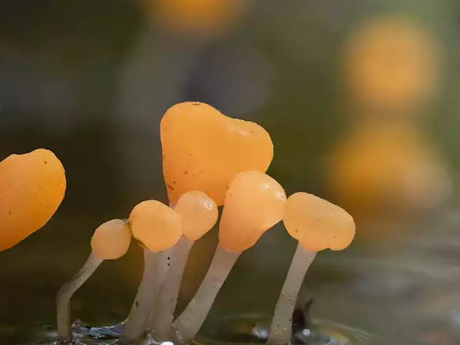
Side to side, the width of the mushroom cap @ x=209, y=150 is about 1.3 cm.
